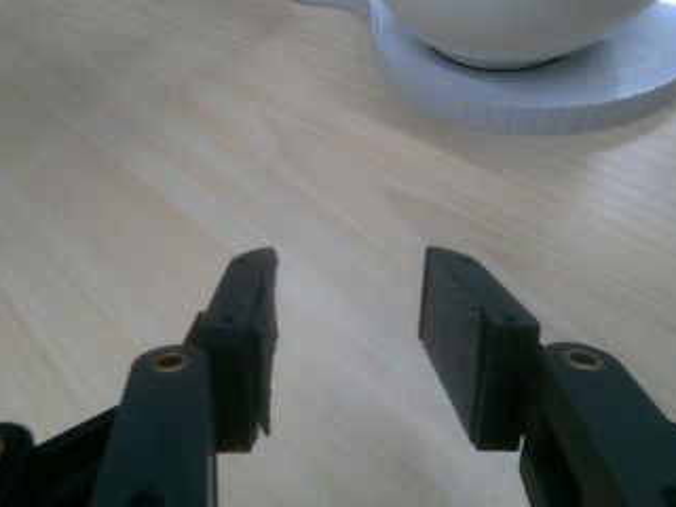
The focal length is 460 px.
Operator: How much distance separates the camera from the spot at pixel column 315, row 267, in cm? Reply in plain English.
Robot: 18 cm.
Operator: How much distance separates the camera from the spot at pixel column 305, row 26, in cm? Reply in plain English.
Robot: 29 cm.
Operator: How much distance separates the camera from the spot at pixel column 533, row 83, in cm? Reply in plain English.
Robot: 21 cm.
